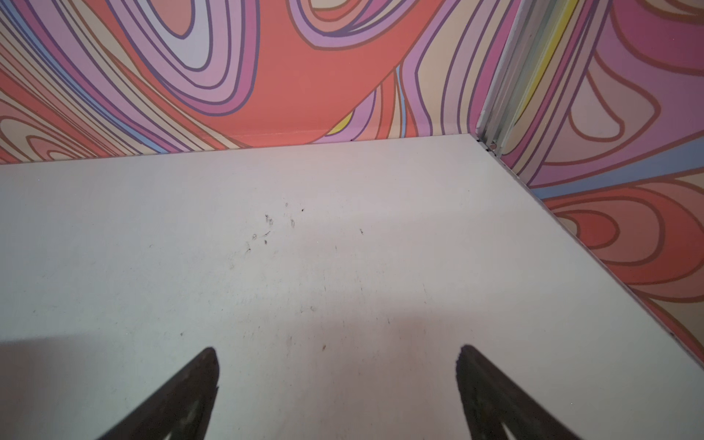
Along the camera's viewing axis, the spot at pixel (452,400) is 16.0 cm out.
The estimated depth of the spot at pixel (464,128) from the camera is 44.6 cm.
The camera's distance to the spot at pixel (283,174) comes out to 34.1 cm.
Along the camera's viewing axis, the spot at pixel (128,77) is 35.1 cm out.
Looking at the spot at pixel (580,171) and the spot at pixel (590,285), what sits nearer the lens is the spot at pixel (590,285).
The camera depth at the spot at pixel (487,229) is 27.1 cm.
